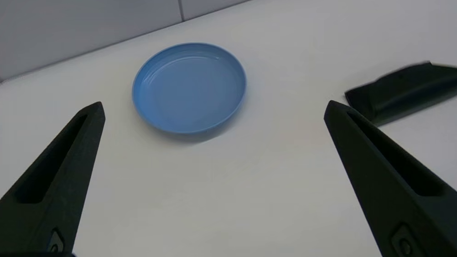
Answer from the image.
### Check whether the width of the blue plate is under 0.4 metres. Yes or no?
yes

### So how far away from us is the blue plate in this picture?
0.547 metres

